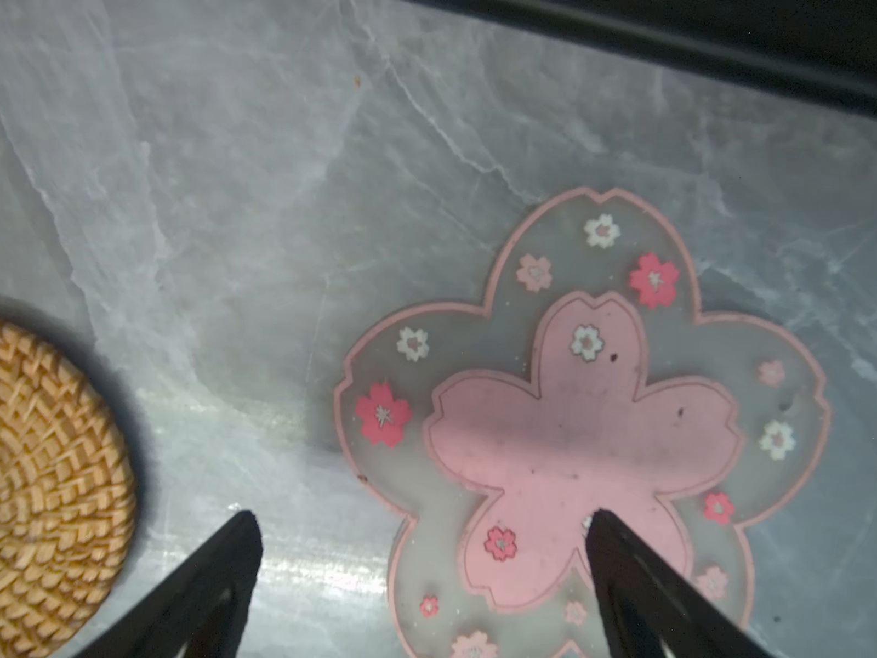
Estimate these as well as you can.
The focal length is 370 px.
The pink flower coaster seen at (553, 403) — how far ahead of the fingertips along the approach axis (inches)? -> 1.2 inches
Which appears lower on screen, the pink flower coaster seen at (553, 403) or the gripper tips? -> the gripper tips
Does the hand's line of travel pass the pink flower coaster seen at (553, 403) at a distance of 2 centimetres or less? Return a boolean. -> false
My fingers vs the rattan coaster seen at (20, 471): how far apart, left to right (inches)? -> 4.7 inches to the left
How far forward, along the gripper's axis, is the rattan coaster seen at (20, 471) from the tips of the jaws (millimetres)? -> 19 millimetres
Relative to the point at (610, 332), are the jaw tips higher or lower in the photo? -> lower
